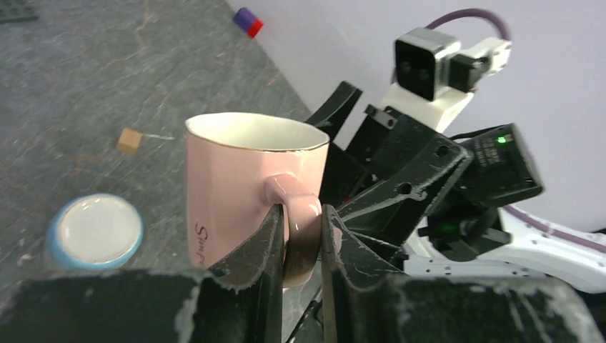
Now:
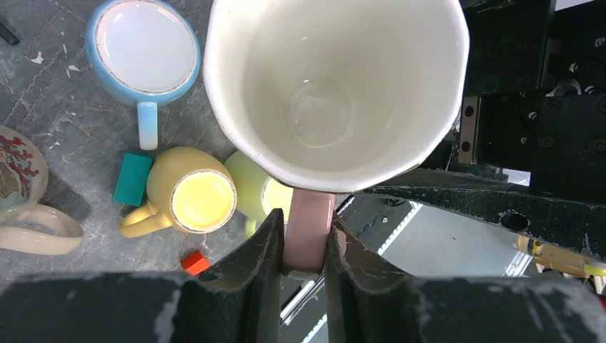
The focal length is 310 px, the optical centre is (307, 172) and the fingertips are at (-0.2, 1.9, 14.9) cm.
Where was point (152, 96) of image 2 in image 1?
[99, 264]
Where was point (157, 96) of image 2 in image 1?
[104, 264]
